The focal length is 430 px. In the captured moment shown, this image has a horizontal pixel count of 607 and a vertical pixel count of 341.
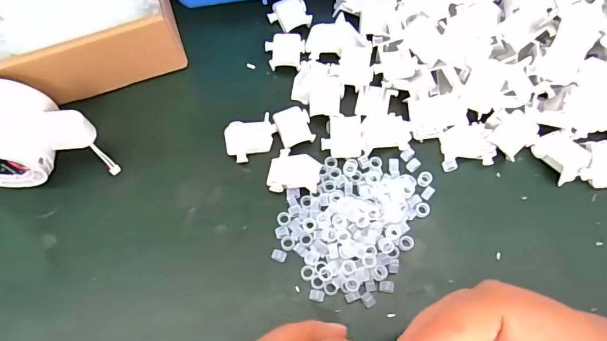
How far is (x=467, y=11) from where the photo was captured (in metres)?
0.288

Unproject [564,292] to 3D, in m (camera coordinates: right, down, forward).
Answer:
(0.158, 0.074, 0.254)

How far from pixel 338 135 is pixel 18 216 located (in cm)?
22.2

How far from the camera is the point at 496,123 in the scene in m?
0.289

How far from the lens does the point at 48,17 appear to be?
314 mm

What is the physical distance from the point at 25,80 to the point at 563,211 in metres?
0.356

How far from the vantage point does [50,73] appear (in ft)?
0.927

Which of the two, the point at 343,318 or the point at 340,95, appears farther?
the point at 340,95

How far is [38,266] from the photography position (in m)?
0.269

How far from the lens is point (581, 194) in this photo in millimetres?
274

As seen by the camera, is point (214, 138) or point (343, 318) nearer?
point (343, 318)

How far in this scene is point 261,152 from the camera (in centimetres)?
29.2

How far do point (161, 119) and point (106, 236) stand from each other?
9.3cm

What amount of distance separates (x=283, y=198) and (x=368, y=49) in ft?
0.403

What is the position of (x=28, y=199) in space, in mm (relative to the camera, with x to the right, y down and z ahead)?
(-187, 20, 287)

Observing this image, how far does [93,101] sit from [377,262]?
23.5 cm

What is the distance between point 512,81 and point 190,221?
0.224 meters

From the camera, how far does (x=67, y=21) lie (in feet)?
1.042

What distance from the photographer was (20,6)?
313 mm

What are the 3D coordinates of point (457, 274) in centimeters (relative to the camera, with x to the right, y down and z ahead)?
(9.5, 6.4, 25.9)

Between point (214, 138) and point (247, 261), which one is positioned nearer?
point (247, 261)
